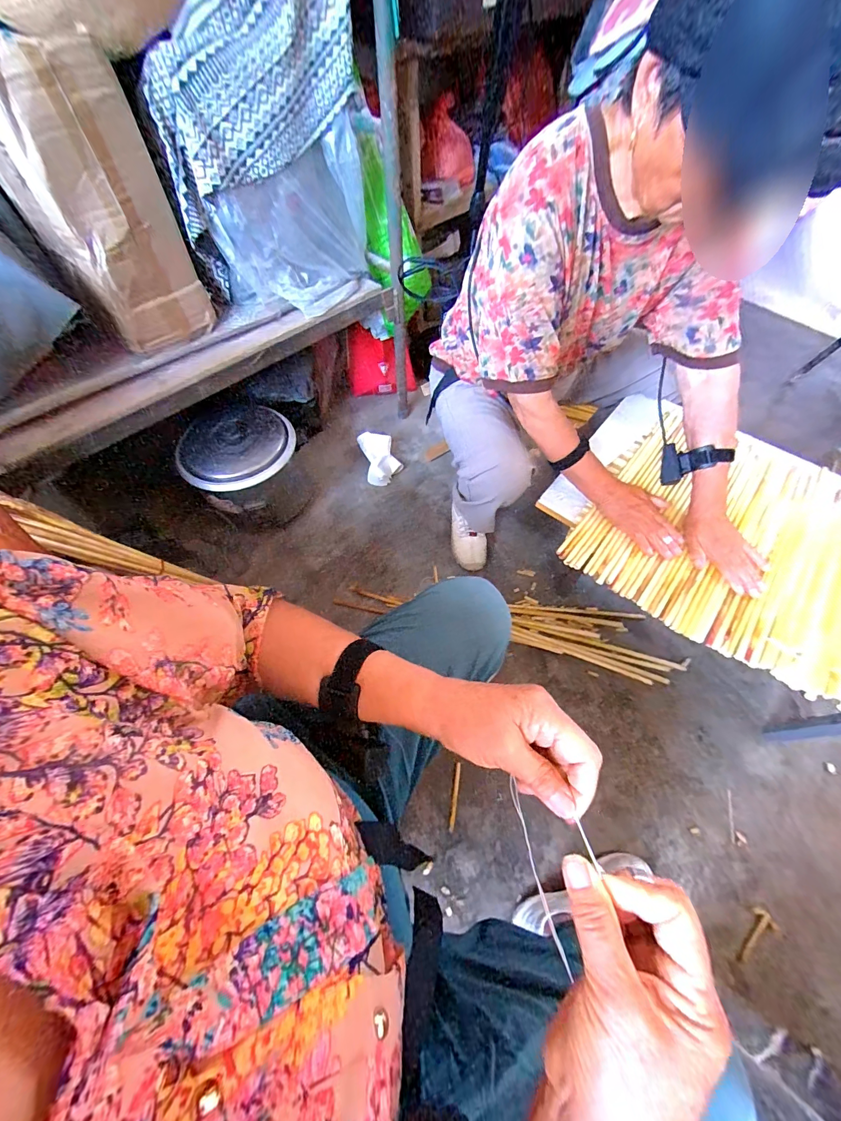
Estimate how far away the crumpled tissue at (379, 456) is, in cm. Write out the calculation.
Endpoints: (368, 431), (382, 487)
Physical size ≈ 17.6 cm
Size in pixels = √((382 − 368)² + (487 − 431)²) = 58 px
Focal length ≈ 380 px
Depth = focal length × physical size / size in pixels = 380 × 17.6 / 58 = 115.3 cm
